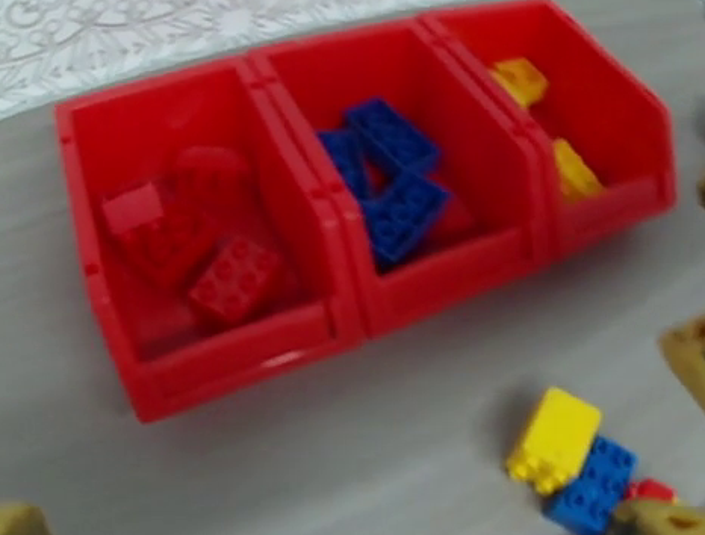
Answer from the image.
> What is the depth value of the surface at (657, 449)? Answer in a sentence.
Seen from the camera, the surface at (657, 449) lies at a depth of 31.9 cm.
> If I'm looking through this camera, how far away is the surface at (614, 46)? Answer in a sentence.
Relative to the camera, the surface at (614, 46) sits at a depth of 54.3 cm.
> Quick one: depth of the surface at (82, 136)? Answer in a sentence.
The distance between the lens and the surface at (82, 136) is 34.0 cm.
